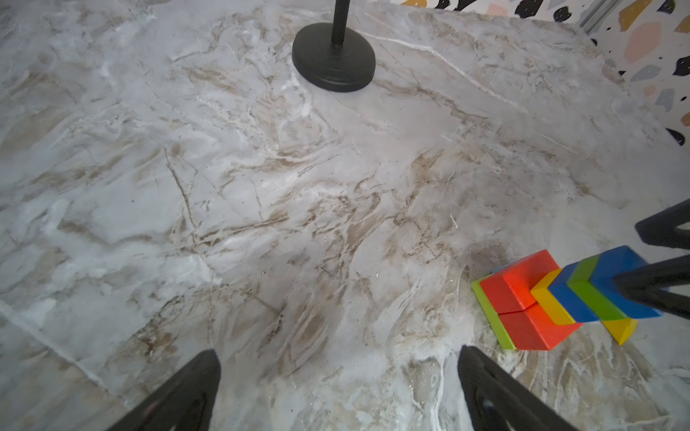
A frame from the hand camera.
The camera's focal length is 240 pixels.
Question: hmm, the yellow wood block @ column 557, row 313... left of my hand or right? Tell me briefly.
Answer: right

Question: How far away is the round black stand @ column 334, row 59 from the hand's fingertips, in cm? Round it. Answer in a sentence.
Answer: The gap is 34 cm.

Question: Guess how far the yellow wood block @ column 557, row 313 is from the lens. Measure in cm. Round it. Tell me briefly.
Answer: Roughly 19 cm.

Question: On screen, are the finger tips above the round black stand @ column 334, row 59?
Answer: No.

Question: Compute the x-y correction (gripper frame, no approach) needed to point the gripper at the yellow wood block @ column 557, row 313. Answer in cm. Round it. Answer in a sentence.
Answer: The gripper should go 17 cm right and 5 cm down.

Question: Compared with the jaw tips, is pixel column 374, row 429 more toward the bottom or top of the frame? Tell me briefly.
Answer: Pixel column 374, row 429 is nearer the bottom of the frame than the jaw tips.

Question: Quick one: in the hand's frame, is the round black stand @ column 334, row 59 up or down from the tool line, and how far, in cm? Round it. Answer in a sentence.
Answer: For the arm to point straight at the round black stand @ column 334, row 59, its up/down shift in the gripper's own frame is 13 cm up.

